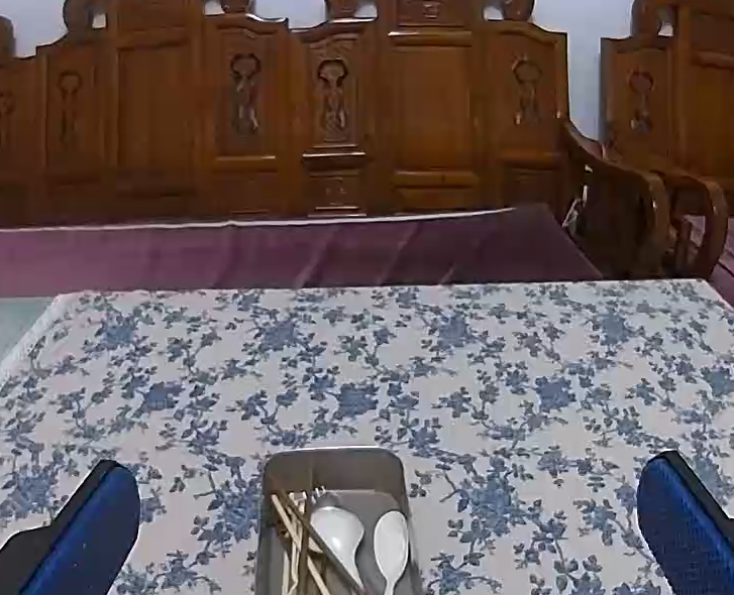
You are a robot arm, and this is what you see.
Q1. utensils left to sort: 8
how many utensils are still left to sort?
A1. 8 utensils

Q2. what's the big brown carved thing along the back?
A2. a wooden bench or sofa

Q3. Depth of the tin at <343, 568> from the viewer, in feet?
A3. 1.5

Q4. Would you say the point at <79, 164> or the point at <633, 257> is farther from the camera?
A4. point at <79, 164>

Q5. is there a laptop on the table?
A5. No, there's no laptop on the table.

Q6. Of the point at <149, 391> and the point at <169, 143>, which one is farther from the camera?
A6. point at <169, 143>

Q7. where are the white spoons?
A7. They're in the grey tray on the table.

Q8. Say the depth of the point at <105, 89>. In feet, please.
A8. 4.8

